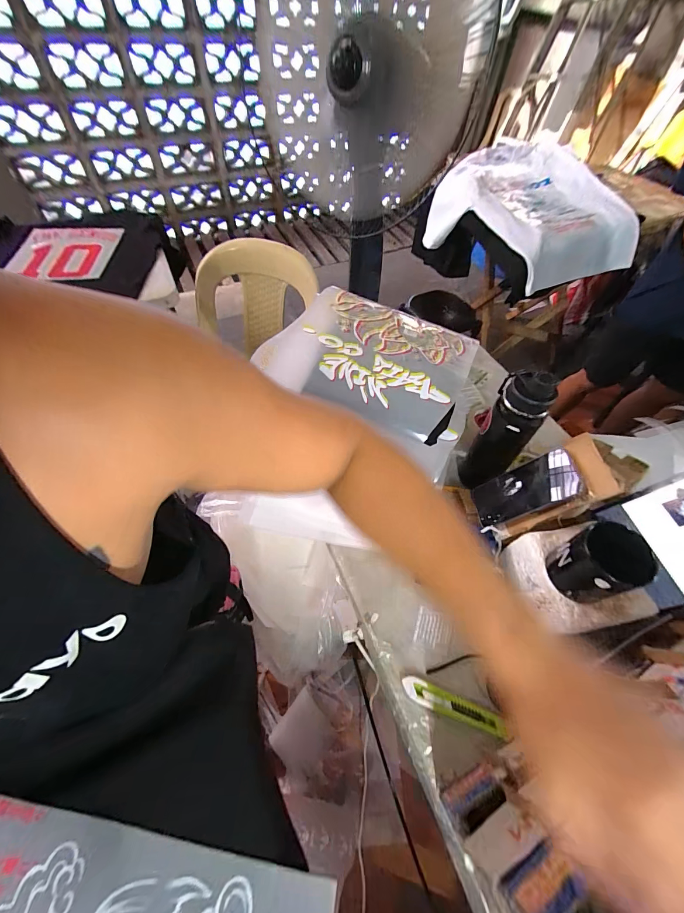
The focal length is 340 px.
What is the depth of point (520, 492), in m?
0.546
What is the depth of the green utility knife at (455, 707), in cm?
47.6
